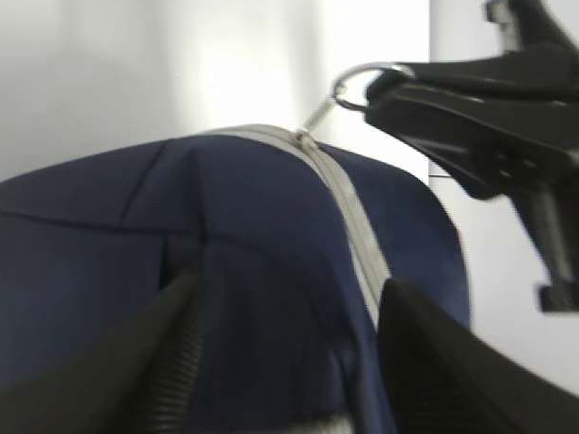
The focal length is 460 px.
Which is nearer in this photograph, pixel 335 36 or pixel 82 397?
pixel 82 397

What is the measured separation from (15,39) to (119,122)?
75mm

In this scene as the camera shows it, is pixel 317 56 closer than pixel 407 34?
Yes

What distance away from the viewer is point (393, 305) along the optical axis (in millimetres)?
109

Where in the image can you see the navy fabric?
(249, 310)

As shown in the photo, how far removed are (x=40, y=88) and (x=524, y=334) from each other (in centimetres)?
75.8

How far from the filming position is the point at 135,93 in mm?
306

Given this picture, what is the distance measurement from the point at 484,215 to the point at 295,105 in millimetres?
438

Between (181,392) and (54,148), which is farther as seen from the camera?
(54,148)

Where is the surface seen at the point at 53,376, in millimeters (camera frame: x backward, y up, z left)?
(-71, -24, 35)

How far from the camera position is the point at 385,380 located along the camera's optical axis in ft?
0.38

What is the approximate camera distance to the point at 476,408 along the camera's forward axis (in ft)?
0.22

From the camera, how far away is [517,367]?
0.08 meters

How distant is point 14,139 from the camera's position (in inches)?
9.78

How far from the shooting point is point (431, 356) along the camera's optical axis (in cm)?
8.7

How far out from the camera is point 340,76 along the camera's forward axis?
0.49m

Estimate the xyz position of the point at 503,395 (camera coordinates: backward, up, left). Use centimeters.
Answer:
(-6.9, -2.6, -3.1)

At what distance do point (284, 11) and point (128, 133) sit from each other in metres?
0.20
